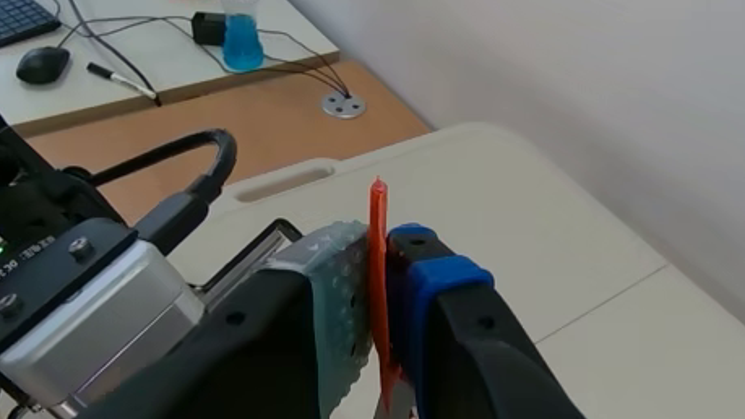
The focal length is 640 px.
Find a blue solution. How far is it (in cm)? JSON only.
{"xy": [242, 49], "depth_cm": 110.3}
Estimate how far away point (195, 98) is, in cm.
105.3
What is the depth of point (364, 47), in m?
1.168
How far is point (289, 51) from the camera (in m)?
1.173
